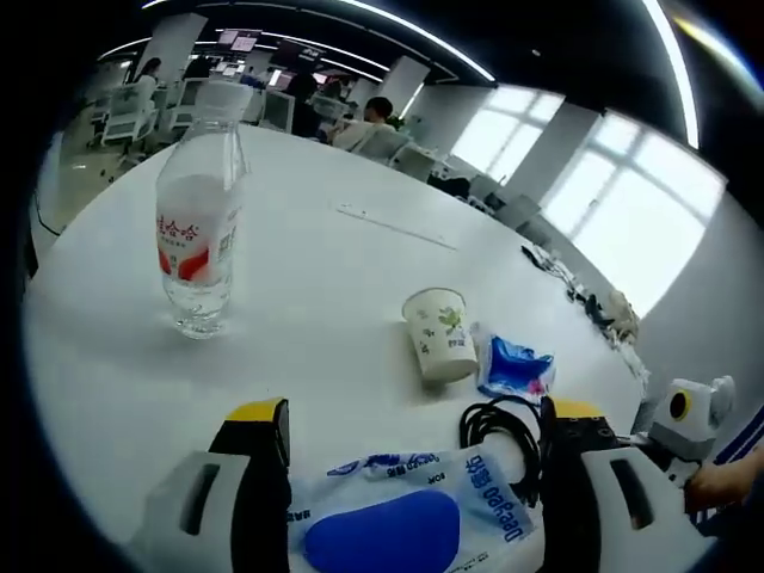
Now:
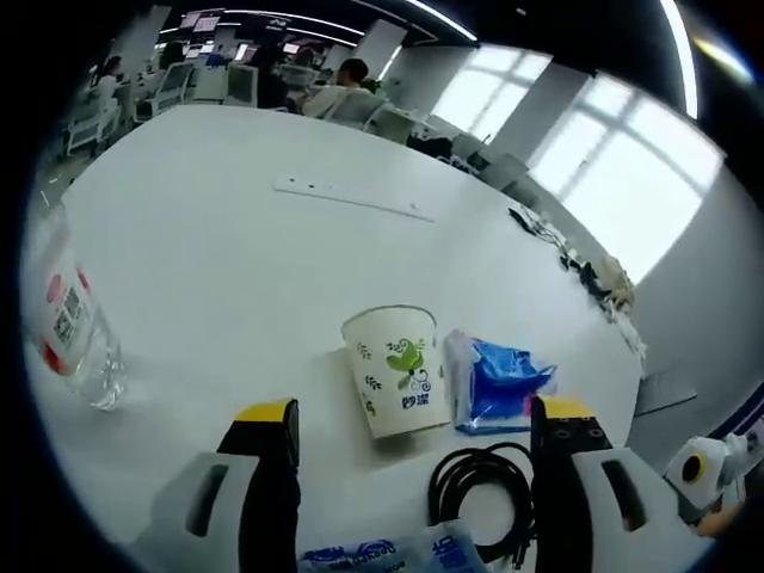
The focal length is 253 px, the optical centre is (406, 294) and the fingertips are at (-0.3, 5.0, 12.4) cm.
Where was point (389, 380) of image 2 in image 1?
[440, 330]
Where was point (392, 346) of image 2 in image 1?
[441, 311]
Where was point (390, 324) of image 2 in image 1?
[439, 299]
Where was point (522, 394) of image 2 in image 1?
[528, 377]
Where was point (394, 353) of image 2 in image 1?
[443, 315]
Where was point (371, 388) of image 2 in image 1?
[427, 336]
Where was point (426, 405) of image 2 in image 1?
[463, 346]
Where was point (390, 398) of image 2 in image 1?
[441, 340]
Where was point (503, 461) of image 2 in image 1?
[514, 418]
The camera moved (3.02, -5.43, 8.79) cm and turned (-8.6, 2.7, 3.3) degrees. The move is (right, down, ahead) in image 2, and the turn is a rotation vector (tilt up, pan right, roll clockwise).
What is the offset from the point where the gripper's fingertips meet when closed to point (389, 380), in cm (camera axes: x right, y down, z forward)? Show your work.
In image 1: (440, 330)
Lens distortion: small
Without the rotation = (440, 330) rotated by (8.6, -2.7, -3.3) degrees = (429, 290)
Disparity in y = 290 - 380 = -90 px
Pixels from centre = 290 - 294 = -4 px
Depth = (focal length * move down - pixels from centre * move ahead) / disparity = (253 * (-5.43) - (-4) * 8.79) / (-90) = (-1373.79 - (-35.16)) / (-90) = -1338.63 / (-90) = 14.9 cm
Right of the camera ~ -1.1 cm
Down from the camera ~ 5.2 cm
Offset = (right, down, depth) - fingertips = (-1.1, 5.2, 14.9) - (-0.3, 5.0, 12.4) = (-0.8, 0.2, 2.5) cm
If I closed now, would that point be between the fingertips? no
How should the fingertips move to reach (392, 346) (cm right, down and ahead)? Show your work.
In image 1: (441, 311)
Lens distortion: small
Without the rotation = (441, 311) rotated by (8.6, -2.7, -3.3) degrees = (429, 271)
Disparity in y = 271 - 346 = -75 px
Pixels from centre = 271 - 294 = -23 px
Depth = (focal length * move down - pixels from centre * move ahead) / disparity = (253 * (-5.43) - (-23) * 8.79) / (-75) = (-1373.79 - (-202.17)) / (-75) = -1171.62 / (-75) = 15.6 cm
Right of the camera = (x - centre x) * depth / focal length = (392 - 406) * 15.6 / 253 = -0.9 cm
Down from the camera = (y - centre y) * depth / focal length = (346 - 294) * 15.6 / 253 = 3.2 cm
Offset = (right, down, depth) - fingertips = (-0.9, 3.2, 15.6) - (-0.3, 5.0, 12.4) = (-0.6, -1.8, 3.2) cm
If I closed now, would that point be between the fingertips? no
